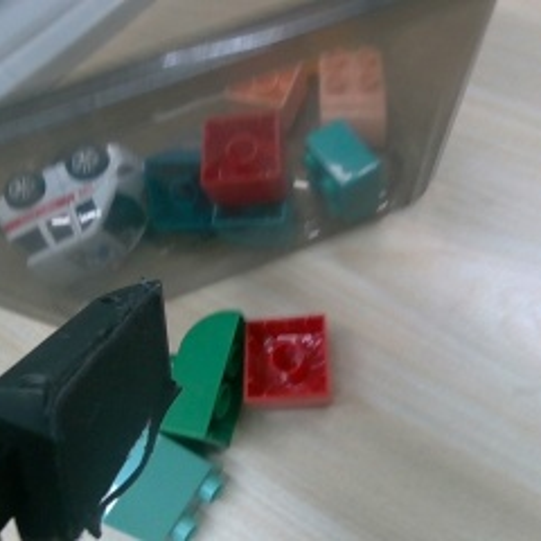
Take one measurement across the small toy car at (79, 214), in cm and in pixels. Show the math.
True size: about 4.3 cm
Opposite edges: (12, 243), (142, 187)
Size in the image = sqrt((142 - 12)^2 + (243 - 187)^2) = 142 px
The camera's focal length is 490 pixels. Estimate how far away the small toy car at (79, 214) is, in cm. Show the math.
Distance = focal length * true size / size in the image = 490 * 4.3 / 142 = 14.8 cm
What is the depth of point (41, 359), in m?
0.066
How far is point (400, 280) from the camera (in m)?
0.218
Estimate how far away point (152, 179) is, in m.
0.140
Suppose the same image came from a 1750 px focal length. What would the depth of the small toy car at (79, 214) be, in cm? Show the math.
Distance = focal length * true size / size in the image = 1750 * 4.3 / 142 = 53.0 cm
